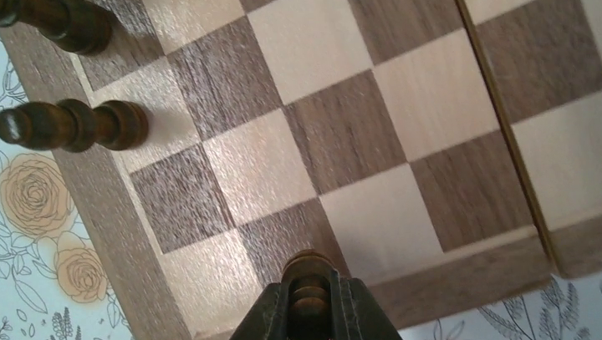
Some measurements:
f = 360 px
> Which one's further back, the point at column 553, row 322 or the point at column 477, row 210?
the point at column 553, row 322
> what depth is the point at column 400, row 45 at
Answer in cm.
10.5 cm
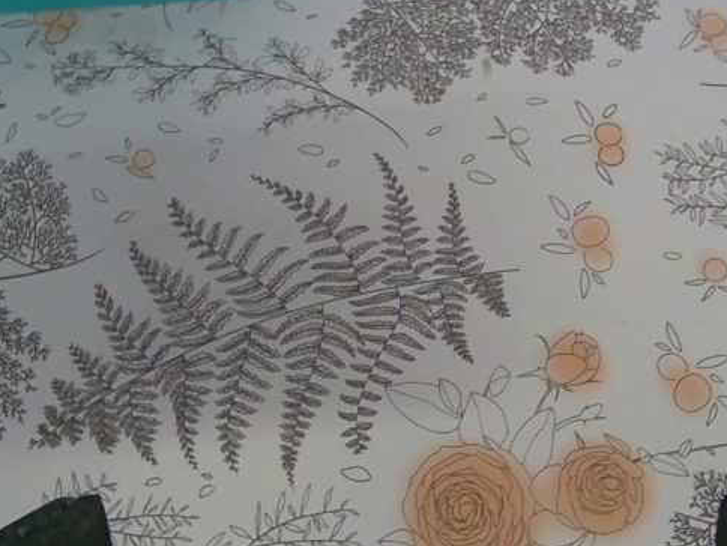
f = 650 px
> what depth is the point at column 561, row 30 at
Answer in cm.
23.6 cm
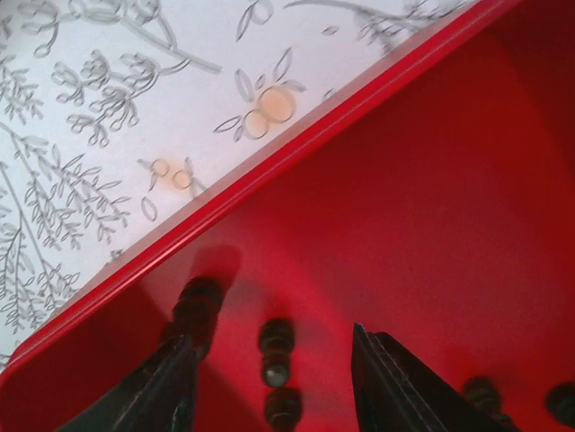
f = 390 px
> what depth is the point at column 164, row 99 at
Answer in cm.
13.4 cm
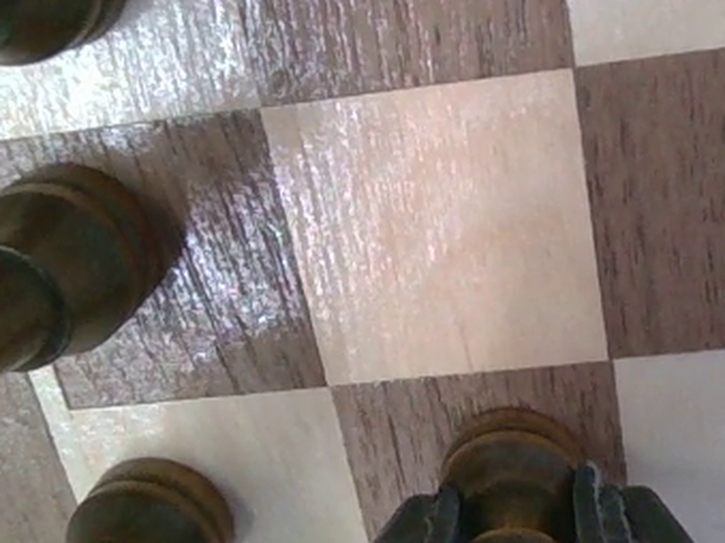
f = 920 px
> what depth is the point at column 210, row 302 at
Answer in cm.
9.9 cm
